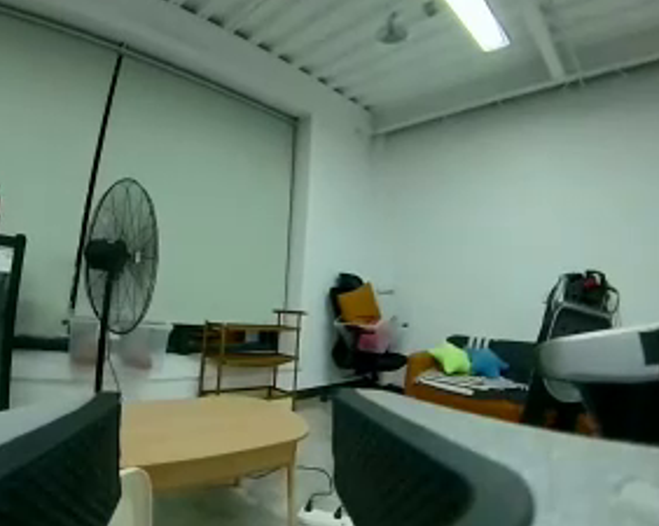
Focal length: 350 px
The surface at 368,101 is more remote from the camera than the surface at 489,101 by 55 centimetres.
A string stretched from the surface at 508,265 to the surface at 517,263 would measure 8 centimetres.
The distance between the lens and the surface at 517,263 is 291 centimetres.
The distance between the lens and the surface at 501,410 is 224 centimetres.
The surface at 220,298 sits 262 centimetres from the camera.
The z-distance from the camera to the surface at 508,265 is 296 centimetres.
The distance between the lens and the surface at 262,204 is 293 centimetres.
